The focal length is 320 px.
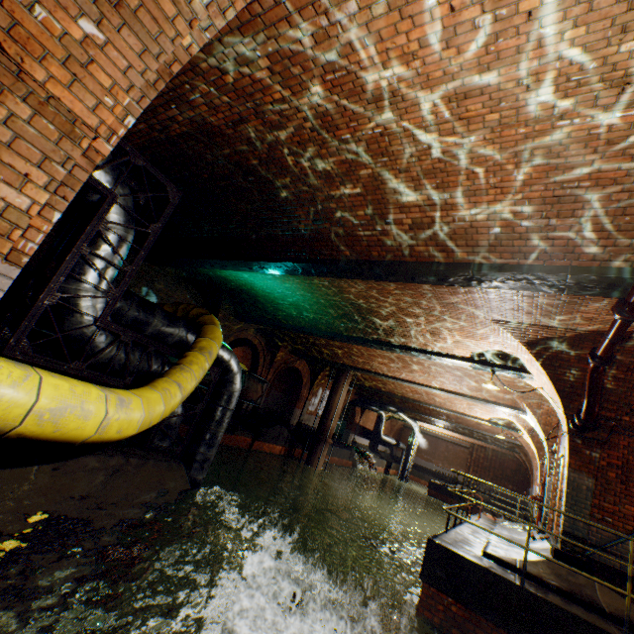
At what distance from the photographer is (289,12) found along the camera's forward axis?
2961 mm

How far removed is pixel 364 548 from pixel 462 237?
2322 cm

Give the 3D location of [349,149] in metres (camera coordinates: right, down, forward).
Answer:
(0.45, -2.34, 4.41)

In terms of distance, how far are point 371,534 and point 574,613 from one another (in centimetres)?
2334

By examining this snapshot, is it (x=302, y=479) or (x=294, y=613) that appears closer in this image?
(x=294, y=613)

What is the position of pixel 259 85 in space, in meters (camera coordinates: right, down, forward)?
(-0.71, -2.84, 3.89)

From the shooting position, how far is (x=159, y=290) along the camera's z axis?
13.4 m

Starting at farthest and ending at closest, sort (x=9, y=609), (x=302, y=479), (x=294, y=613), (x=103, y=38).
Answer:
(x=302, y=479), (x=294, y=613), (x=103, y=38), (x=9, y=609)

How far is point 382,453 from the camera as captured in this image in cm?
3694

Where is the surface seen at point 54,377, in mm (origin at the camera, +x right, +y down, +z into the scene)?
(-1663, 387, 2012)

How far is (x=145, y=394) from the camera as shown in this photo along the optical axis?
2979 mm

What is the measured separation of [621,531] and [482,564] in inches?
132

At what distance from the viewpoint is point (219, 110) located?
4.49m

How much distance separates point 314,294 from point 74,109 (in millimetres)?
8181

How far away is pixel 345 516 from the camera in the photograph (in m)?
24.5

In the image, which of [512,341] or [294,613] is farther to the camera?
[294,613]

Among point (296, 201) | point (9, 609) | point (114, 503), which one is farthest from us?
point (296, 201)

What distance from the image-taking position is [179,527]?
284 cm

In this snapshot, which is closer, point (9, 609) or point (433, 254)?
point (9, 609)

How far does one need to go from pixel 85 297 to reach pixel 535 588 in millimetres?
8122

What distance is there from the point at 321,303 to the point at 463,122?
7392mm

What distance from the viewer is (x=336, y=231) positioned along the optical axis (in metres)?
6.05

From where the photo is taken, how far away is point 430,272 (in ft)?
18.5
